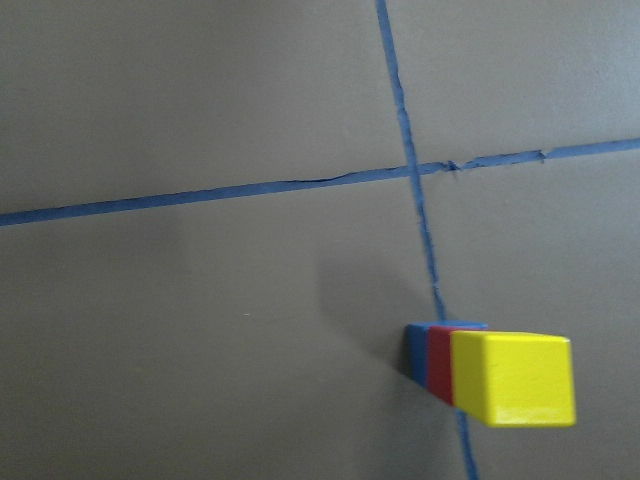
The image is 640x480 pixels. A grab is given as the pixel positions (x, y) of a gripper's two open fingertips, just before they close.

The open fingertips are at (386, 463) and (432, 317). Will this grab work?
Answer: No

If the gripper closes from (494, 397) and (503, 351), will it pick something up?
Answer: No

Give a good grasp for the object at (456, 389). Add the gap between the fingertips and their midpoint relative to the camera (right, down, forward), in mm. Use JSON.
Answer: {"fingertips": [[488, 438], [509, 311]], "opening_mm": 72, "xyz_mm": [102, 76, 265]}

